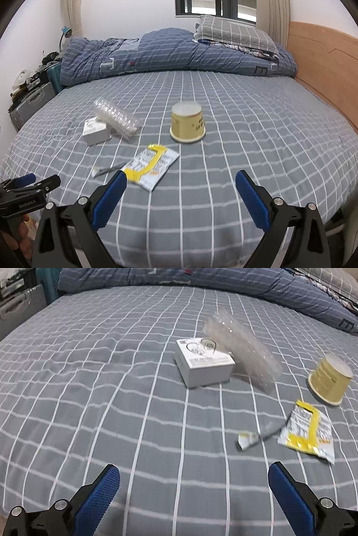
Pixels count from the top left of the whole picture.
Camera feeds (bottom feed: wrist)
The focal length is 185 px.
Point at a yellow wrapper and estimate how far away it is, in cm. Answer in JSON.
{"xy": [307, 435], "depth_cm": 21.9}
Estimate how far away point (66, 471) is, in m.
0.163
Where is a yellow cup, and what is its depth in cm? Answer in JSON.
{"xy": [330, 380], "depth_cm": 24.7}
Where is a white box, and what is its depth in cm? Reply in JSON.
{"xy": [204, 366], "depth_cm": 24.0}
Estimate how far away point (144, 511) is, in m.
0.151
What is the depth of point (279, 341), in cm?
41.6
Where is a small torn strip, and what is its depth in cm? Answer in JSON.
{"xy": [258, 437], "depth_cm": 21.5}
